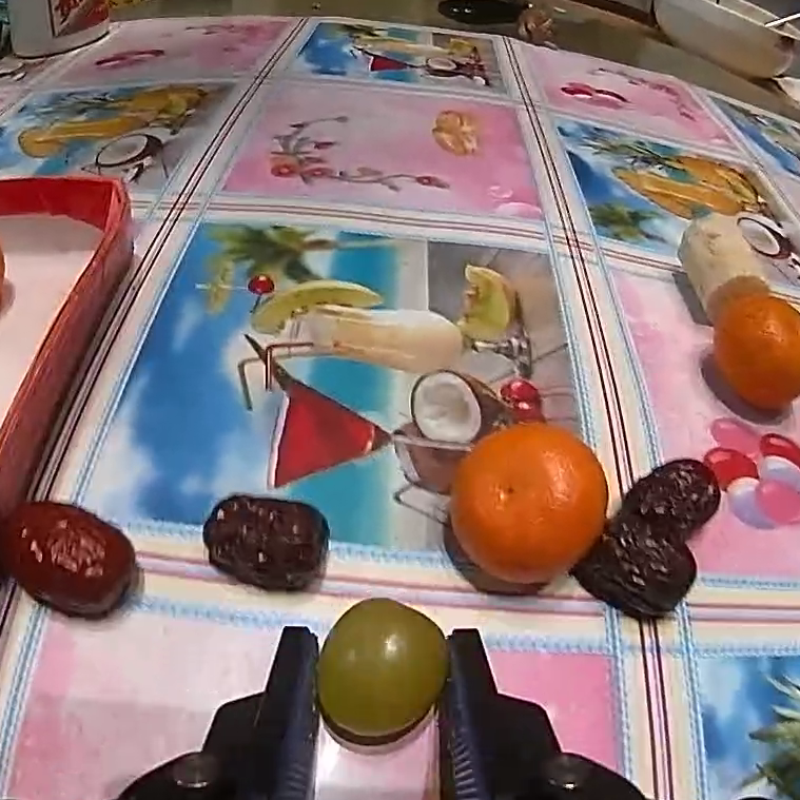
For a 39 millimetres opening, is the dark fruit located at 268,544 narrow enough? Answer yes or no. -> yes
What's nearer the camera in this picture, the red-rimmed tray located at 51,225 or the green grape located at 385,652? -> The green grape sits closer.
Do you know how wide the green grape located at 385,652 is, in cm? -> Maybe 2.2 centimetres.
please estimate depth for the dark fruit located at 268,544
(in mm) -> It's about 130 millimetres away.
